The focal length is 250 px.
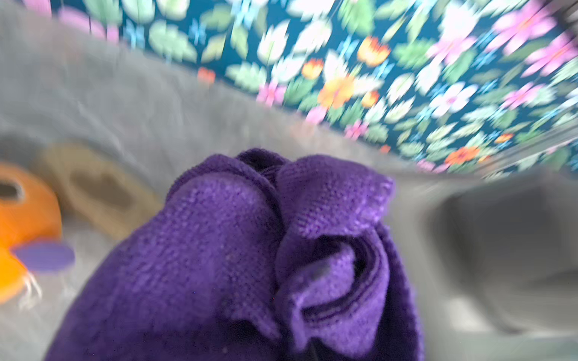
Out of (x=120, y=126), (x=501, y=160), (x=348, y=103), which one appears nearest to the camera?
(x=120, y=126)

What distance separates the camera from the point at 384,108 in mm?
577

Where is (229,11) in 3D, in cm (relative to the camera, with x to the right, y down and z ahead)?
(-9.2, -24.5, 37.9)

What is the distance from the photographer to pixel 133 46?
0.409 meters

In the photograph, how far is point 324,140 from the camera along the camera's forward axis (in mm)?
606

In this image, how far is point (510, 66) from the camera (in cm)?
50.4

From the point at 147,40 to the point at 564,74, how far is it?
0.806 m

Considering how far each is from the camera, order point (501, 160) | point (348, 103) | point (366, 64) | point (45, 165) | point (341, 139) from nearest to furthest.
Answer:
point (45, 165)
point (366, 64)
point (348, 103)
point (341, 139)
point (501, 160)

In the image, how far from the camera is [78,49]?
0.365 metres

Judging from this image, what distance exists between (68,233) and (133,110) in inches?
7.24

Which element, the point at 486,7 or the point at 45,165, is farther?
the point at 486,7

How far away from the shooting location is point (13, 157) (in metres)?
0.272

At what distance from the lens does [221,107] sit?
0.470 metres

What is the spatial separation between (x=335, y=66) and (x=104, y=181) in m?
0.408

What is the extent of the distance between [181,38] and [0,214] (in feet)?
1.093

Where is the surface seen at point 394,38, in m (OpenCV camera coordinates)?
(0.182, -0.231, 0.437)

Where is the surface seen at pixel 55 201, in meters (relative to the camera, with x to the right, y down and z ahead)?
(-0.231, 0.019, 0.243)

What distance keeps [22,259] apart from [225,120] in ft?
1.077

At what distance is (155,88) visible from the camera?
409mm

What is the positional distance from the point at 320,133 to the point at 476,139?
1.449 ft

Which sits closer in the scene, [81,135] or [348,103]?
[81,135]

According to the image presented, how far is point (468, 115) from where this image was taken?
614 mm

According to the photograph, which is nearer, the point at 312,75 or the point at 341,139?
the point at 312,75
